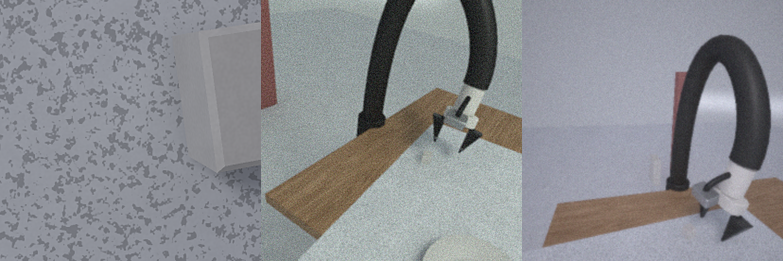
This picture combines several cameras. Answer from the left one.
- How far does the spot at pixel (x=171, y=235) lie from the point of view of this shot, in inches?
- About 5.7 inches from the camera.
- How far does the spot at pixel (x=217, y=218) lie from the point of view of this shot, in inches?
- About 5.8 inches from the camera.
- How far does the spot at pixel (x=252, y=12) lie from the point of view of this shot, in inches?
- About 5.6 inches from the camera.
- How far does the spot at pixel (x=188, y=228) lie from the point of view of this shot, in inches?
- About 5.8 inches from the camera.
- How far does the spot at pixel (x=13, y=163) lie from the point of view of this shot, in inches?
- About 5.4 inches from the camera.
